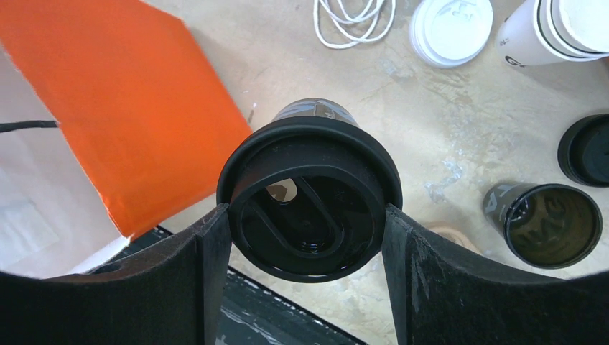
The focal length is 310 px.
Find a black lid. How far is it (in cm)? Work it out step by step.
Pixel: (584, 143)
Edges: (583, 118), (583, 183)
Size in the image = 183 - 118 = 65 px
Actual size ≈ 7.8 cm
Distance from the camera = focal length · actual size / size in the image = 310 · 7.8 / 65 = 37.2 cm
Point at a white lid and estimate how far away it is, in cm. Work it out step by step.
Pixel: (451, 25)
Edges: (411, 33), (489, 33)
Size in the image = 489 - 411 = 78 px
Actual size ≈ 8.7 cm
Distance from the camera = focal length · actual size / size in the image = 310 · 8.7 / 78 = 34.6 cm
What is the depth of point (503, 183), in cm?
39.3
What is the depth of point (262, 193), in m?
0.137
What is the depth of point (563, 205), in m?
0.342
